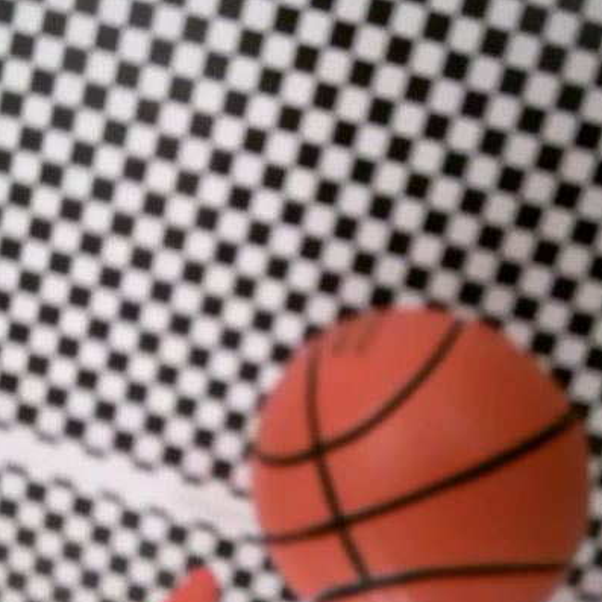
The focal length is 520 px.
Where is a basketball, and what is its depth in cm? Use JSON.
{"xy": [422, 481], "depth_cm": 7.4}
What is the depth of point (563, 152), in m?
0.119
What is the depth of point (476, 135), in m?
0.119
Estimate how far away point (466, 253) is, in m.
0.124
